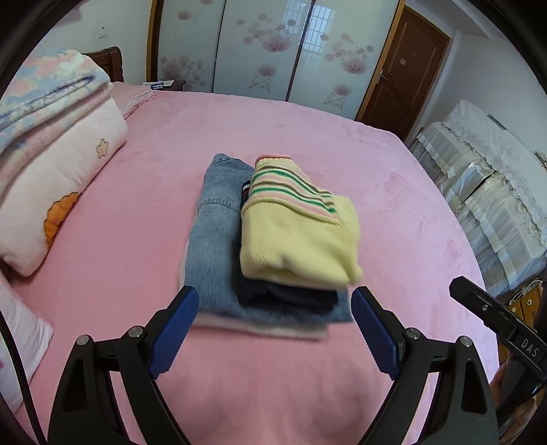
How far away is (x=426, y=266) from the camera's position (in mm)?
506

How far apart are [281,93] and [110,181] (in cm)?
167.2

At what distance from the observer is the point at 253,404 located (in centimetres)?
25.6

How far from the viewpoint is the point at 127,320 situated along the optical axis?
0.957 feet

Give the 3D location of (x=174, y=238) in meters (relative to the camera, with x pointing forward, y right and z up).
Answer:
(0.422, -0.213, -0.013)

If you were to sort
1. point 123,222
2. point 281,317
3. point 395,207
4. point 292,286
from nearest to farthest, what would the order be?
1. point 292,286
2. point 281,317
3. point 123,222
4. point 395,207

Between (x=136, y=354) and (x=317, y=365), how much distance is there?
1.133 ft

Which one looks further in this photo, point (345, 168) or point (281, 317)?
point (345, 168)

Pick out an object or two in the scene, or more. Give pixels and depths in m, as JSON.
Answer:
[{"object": "bed", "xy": [307, 137], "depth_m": 0.844}]

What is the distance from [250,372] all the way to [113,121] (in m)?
0.806

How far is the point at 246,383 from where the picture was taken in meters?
0.280

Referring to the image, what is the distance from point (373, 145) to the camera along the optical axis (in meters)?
0.973

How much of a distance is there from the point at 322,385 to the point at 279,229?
0.288 metres

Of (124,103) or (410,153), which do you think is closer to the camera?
(124,103)

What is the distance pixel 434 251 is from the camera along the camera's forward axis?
0.551m

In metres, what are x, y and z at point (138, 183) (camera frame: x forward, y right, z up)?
(0.503, -0.384, 0.141)

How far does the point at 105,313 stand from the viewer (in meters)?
0.284

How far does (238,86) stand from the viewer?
5.102 ft
